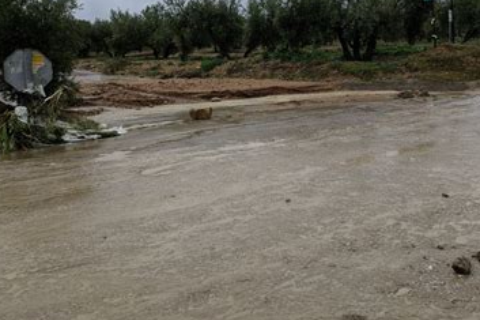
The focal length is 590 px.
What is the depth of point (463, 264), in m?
5.27
